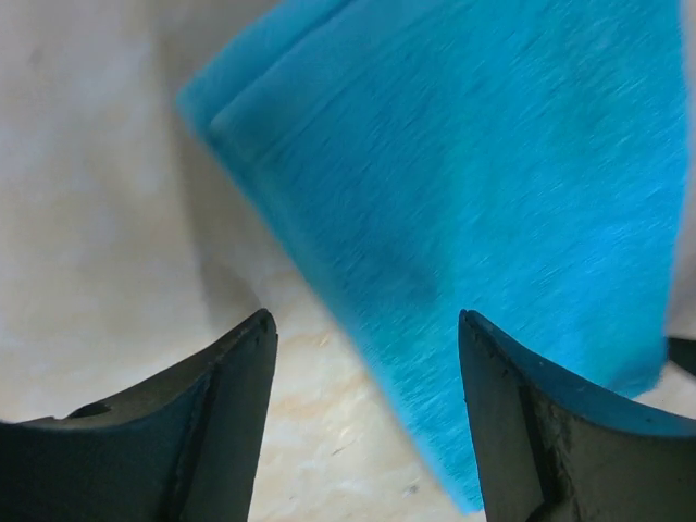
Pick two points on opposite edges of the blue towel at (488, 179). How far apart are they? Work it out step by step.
Real size ≈ 14.8 cm
Endpoints: (322, 296), (681, 44)
Size in pixels = √((681 - 322)² + (296 - 44)²) = 439 px
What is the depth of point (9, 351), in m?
0.128
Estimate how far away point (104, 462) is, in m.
0.052
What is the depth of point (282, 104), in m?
0.120
